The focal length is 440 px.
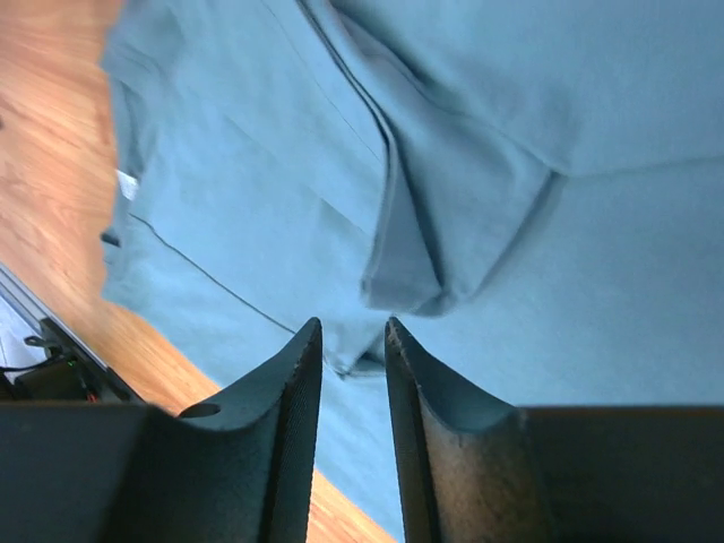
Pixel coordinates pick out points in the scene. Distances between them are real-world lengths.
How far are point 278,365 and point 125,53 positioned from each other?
0.983 feet

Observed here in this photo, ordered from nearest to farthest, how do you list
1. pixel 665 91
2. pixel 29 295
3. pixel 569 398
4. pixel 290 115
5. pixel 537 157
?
pixel 665 91, pixel 537 157, pixel 569 398, pixel 290 115, pixel 29 295

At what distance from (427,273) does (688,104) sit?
0.106m

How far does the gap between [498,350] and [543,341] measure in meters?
0.022

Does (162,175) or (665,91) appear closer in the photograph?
(665,91)

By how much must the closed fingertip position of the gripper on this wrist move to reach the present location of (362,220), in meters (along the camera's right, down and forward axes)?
(0.004, -0.045, 0.071)

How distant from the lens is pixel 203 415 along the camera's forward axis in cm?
6.9

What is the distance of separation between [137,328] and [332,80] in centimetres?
34.7

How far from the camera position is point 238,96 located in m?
0.239

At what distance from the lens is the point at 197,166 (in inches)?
11.45

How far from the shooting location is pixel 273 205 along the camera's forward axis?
0.262 meters

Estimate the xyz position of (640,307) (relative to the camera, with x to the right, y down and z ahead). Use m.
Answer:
(0.109, 0.014, 0.166)

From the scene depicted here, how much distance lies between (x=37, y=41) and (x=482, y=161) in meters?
0.417

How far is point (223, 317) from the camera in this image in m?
0.327

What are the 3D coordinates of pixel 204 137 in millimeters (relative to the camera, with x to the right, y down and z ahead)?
(-98, -85, 280)

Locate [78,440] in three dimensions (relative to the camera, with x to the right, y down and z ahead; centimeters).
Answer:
(-2.1, 1.3, 3.3)

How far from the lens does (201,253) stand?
1.034 feet

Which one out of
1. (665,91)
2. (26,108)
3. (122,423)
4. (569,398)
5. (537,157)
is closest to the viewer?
(122,423)

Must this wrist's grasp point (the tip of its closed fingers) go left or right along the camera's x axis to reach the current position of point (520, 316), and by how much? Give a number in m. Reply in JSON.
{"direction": "right", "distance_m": 0.074}

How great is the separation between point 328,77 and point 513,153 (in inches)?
3.35

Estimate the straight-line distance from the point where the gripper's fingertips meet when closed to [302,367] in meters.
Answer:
0.051

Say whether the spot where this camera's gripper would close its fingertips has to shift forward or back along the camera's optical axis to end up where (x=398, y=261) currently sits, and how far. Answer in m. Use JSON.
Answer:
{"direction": "forward", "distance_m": 0.026}

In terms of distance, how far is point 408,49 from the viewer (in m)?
0.190

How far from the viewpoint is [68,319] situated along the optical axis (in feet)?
1.771

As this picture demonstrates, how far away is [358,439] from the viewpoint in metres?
0.285

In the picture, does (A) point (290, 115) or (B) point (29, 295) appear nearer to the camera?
(A) point (290, 115)
